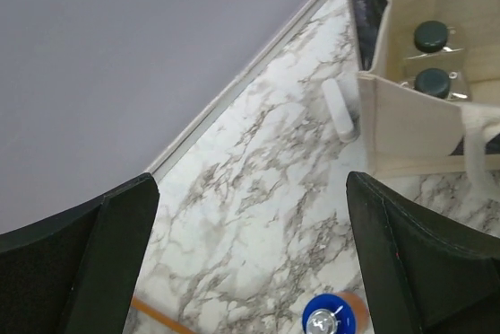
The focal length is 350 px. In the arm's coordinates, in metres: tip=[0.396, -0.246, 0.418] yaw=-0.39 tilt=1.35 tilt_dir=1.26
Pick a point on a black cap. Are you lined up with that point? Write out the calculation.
Black cap: pixel (431, 34)
Spot straight below the gripper: (360, 268)
Gap right in the picture ≈ 0.127 m
Gap up in the picture ≈ 0.221 m
Picture right, in the arm's axes = (cos(yaw), sin(yaw)) = (cos(-0.39), sin(-0.39)) = (0.925, -0.380)
Picture up, in the arm's axes = (-sin(yaw), cos(yaw)) = (0.380, 0.925)
Move = gap right × picture right + gap up × picture up = 0.127 × (0.925, -0.380) + 0.221 × (0.380, 0.925) = (0.201, 0.156) m
New position = tip + move = (0.396, -0.246) + (0.201, 0.156) = (0.597, -0.090) m
Length of the move = √(0.201² + 0.156²) = 0.254 m
Lined up (within 0.02 m)? 0.254 ≥ 0.02, so no
